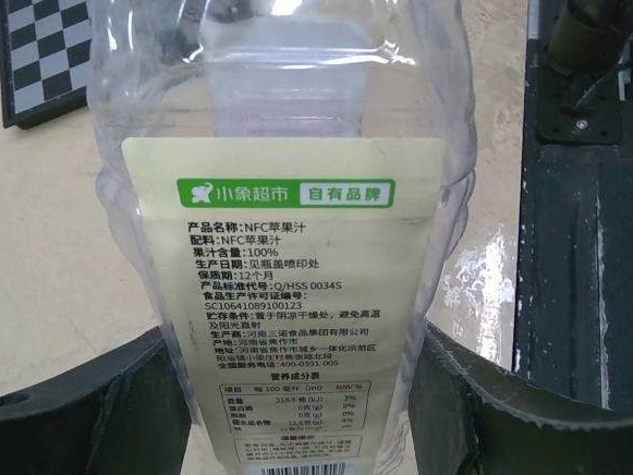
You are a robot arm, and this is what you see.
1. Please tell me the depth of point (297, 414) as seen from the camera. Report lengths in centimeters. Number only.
11.5
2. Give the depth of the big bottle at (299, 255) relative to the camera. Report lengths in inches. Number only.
3.1
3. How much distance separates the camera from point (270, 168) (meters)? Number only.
0.068
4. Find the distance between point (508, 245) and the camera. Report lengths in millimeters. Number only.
366
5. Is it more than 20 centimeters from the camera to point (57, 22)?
yes
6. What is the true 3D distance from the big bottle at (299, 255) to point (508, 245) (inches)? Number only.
13.1
